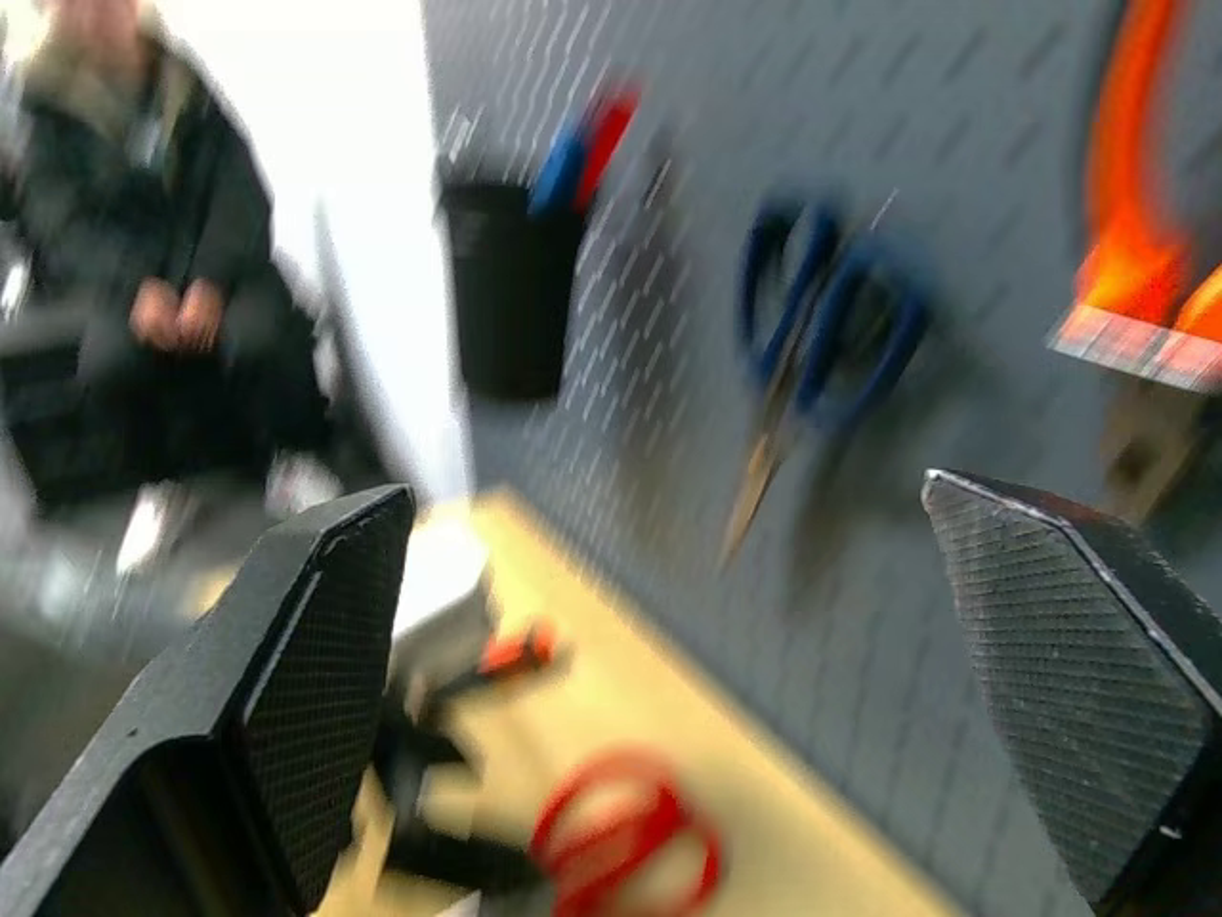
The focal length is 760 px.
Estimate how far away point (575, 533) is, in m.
0.624
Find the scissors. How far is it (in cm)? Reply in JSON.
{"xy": [596, 860], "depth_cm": 36.5}
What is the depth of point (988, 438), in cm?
27.0
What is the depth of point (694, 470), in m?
0.449
